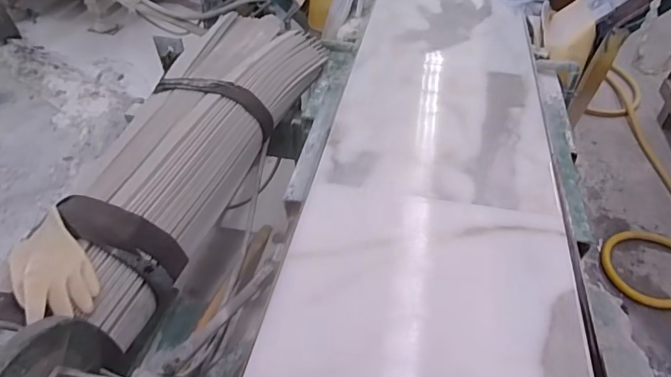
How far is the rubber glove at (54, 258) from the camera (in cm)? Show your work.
Opposite edges: (47, 215), (90, 314)
True size ~ 18.2 cm
Apparent size = sqrt((90 - 47)**2 + (314 - 215)**2) = 108 px
Focal length ~ 450 px
Distance from the camera = focal length * true size / apparent size = 450 * 18.2 / 108 = 75.8 cm
